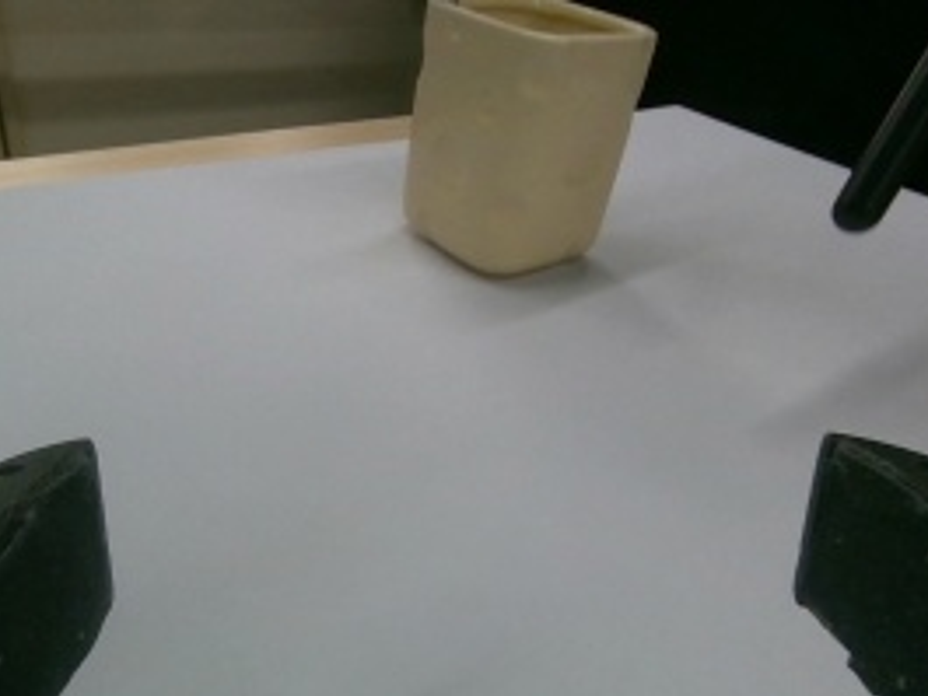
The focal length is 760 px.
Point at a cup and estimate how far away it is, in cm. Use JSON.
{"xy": [534, 68], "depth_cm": 30.0}
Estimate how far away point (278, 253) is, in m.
0.360
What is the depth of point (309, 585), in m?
0.207
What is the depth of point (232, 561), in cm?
21.2
